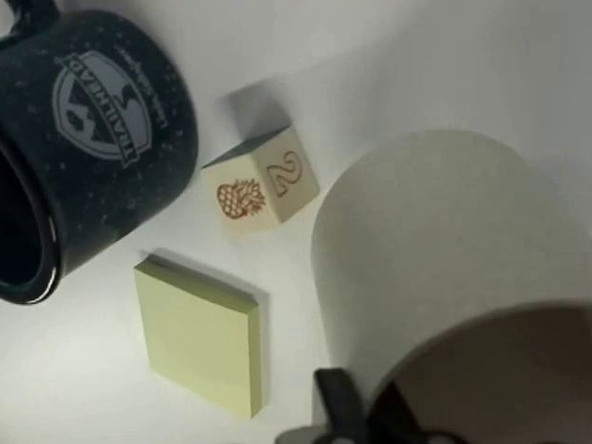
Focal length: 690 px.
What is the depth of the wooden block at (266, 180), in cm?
27.7
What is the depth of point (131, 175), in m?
0.279
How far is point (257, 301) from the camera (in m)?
0.349
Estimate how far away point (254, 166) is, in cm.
25.5
